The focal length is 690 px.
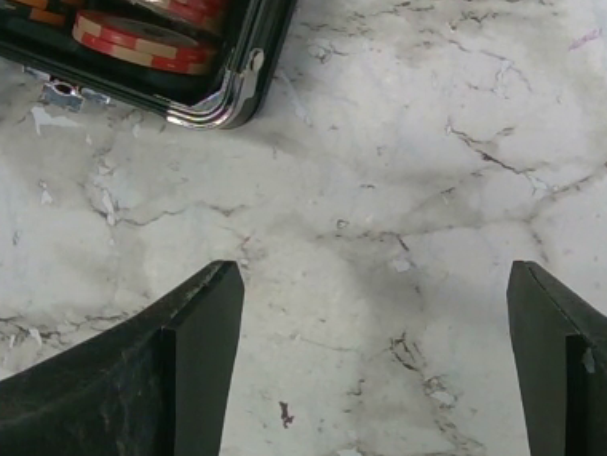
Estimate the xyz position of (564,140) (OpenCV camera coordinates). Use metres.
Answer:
(0.080, -0.027, 0.203)

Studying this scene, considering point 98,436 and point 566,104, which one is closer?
point 98,436

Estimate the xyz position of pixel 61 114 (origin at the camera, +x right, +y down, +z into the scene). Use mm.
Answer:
(-82, -39, 249)

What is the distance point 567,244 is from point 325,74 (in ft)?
0.307

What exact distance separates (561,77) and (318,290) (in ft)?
0.338

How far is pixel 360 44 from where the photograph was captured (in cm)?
21.7

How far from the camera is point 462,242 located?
216mm

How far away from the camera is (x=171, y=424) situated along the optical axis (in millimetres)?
108

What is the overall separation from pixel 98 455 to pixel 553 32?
0.572ft

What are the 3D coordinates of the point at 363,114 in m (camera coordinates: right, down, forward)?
(0.019, -0.036, 0.220)

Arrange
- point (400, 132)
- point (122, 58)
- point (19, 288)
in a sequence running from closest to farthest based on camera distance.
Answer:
point (122, 58) → point (400, 132) → point (19, 288)

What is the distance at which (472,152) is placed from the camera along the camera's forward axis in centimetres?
21.2

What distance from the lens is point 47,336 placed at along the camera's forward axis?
26.2 cm

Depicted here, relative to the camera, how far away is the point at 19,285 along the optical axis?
0.262m

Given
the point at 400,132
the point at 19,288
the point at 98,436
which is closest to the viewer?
the point at 98,436

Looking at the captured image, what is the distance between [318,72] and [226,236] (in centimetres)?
6.2

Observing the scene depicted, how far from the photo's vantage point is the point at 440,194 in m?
0.216

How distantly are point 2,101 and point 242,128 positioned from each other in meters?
0.088

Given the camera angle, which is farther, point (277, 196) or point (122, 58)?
point (277, 196)

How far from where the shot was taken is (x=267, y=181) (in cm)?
23.1

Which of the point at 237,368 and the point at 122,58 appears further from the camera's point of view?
the point at 237,368

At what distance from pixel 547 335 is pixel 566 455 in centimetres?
1.9

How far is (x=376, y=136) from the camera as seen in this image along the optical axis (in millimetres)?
219
